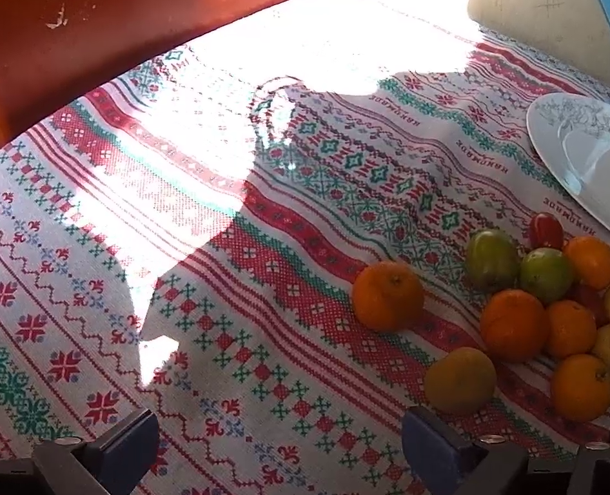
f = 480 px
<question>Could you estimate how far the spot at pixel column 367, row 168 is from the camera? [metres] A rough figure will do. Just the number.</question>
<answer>0.28</answer>
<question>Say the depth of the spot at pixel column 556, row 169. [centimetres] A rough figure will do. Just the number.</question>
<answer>29</answer>
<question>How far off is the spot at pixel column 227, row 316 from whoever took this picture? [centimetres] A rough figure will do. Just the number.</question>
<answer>21</answer>
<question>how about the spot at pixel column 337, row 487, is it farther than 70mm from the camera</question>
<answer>yes</answer>
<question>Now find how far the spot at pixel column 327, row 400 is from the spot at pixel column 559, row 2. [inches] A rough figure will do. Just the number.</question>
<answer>18</answer>
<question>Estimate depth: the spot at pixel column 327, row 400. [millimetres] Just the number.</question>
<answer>188</answer>
